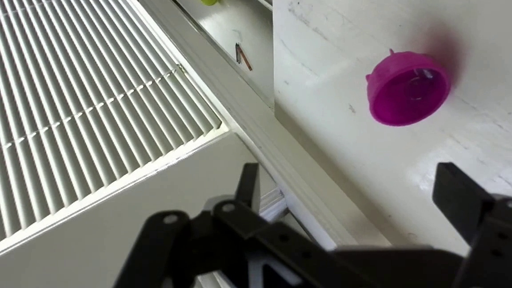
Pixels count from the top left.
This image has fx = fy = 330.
**narrower than 30 mm, the small purple bowl at (400,96)?**
no

**Checking: how far is the small purple bowl at (400,96) from my camera right now, in millimetres? Just the number.**
261

